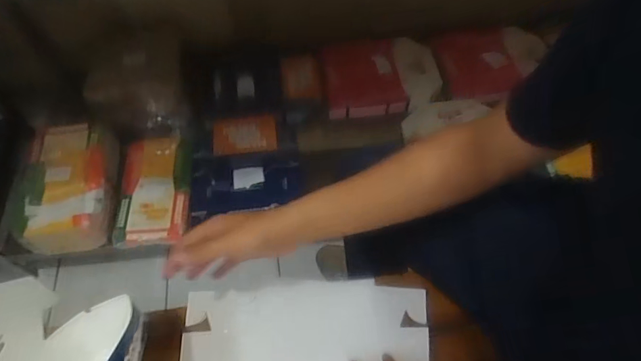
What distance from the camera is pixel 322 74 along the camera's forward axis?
1.320 metres

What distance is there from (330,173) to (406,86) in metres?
0.385

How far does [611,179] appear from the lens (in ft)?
1.572

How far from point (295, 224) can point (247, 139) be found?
774mm

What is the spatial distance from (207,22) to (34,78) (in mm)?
678

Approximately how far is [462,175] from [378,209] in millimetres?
102

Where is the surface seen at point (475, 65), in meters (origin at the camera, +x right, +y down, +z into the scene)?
(0.473, -0.352, 1.301)

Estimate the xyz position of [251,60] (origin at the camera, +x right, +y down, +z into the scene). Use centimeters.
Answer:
(-20.6, -36.0, 128.0)

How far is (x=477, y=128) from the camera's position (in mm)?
466

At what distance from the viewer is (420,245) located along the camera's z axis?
636mm

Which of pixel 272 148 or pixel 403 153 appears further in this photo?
pixel 272 148

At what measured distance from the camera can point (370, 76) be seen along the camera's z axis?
1315 millimetres

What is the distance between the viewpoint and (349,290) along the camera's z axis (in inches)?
25.89

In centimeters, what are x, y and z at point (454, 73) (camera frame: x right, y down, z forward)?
(41.2, -32.9, 131.1)

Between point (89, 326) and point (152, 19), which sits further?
point (152, 19)

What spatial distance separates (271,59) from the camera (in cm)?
129.5

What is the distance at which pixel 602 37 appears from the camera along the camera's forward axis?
0.398 m

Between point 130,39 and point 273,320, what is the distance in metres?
0.934

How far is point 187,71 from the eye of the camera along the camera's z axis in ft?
4.166

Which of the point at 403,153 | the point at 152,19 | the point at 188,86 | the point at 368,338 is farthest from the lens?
the point at 188,86

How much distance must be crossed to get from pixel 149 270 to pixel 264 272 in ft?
2.679

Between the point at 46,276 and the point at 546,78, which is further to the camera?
the point at 46,276

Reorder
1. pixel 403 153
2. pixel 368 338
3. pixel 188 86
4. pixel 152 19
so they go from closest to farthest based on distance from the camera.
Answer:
1. pixel 403 153
2. pixel 368 338
3. pixel 152 19
4. pixel 188 86
